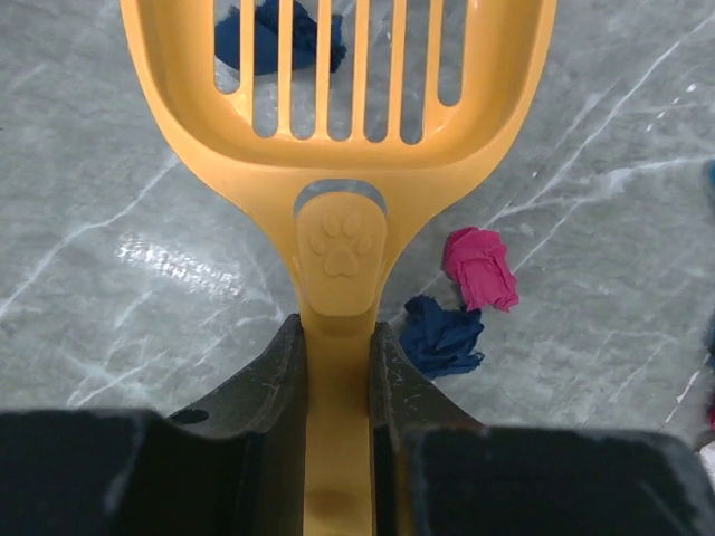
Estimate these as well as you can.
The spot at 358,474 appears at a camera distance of 5.1 in.
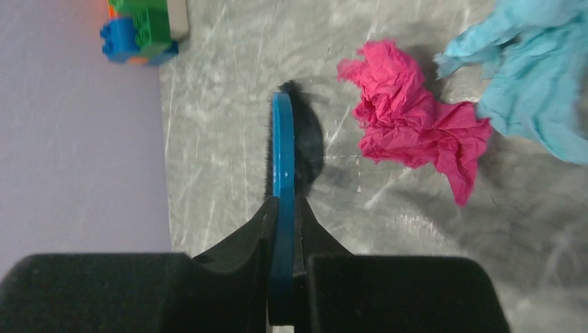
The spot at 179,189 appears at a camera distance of 14.7 in.
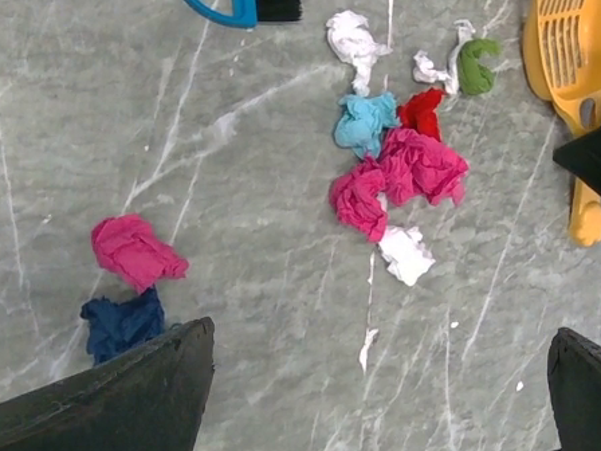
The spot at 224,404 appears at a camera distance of 14.5 in.
